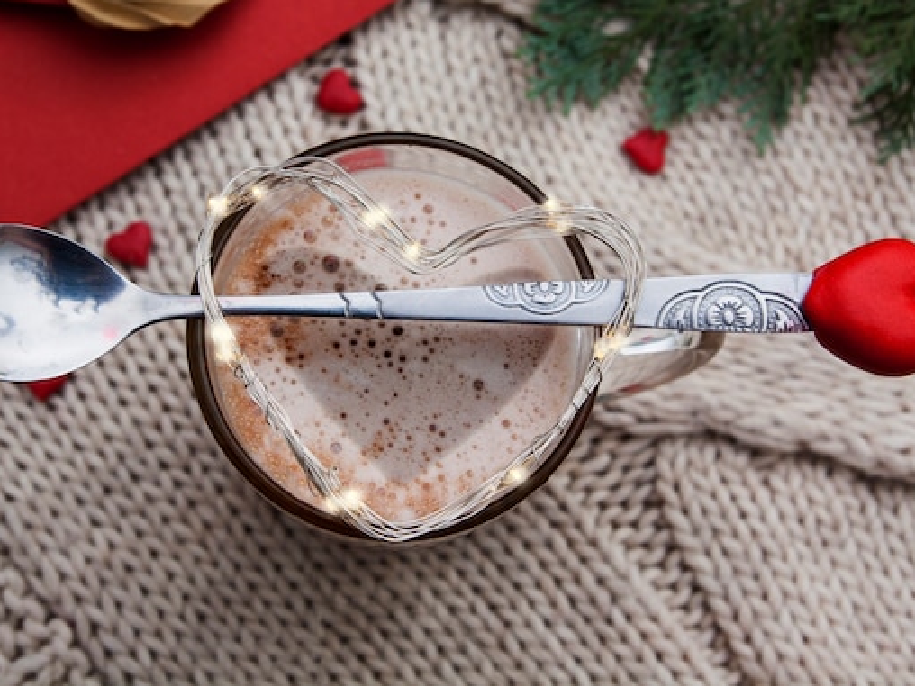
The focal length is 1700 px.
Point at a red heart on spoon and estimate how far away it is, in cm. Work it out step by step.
Pixel: (876, 306)
Edge pixels: (847, 254), (910, 371)
Size in the image = sqrt((910 - 847)^2 + (371 - 254)^2) = 133 px
Actual size ≈ 2.3 cm
Depth = focal length * actual size / size in the image = 1700 * 2.3 / 133 = 29.4 cm
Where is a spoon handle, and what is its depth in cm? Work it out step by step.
Pixel: (564, 301)
Edge pixels: (224, 306), (802, 296)
Size in the image = sqrt((802 - 224)^2 + (306 - 296)^2) = 578 px
Actual size ≈ 10.5 cm
Depth = focal length * actual size / size in the image = 1700 * 10.5 / 578 = 30.9 cm
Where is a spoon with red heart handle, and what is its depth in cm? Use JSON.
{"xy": [98, 305], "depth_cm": 32.3}
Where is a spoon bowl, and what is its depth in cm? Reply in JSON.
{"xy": [29, 305], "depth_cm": 32.2}
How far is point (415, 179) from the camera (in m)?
0.346
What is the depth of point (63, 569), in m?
0.379
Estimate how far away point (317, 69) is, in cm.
39.8
